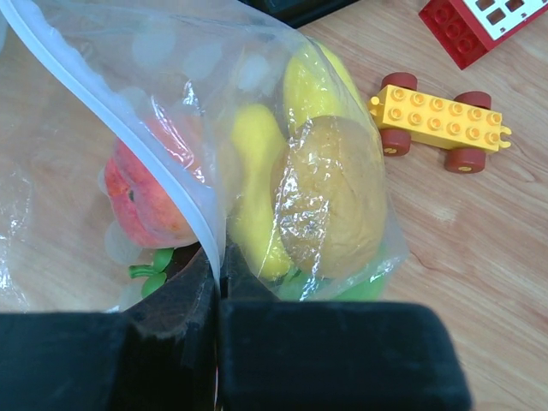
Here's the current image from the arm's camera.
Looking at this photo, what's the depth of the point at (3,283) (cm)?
approx. 23.6cm
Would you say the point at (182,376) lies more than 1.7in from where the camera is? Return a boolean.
true
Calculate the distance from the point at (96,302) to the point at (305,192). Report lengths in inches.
approx. 7.0in
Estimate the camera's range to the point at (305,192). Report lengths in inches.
approx. 6.7in
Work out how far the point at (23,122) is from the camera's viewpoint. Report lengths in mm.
approx. 254mm
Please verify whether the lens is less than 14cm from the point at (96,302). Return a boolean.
false
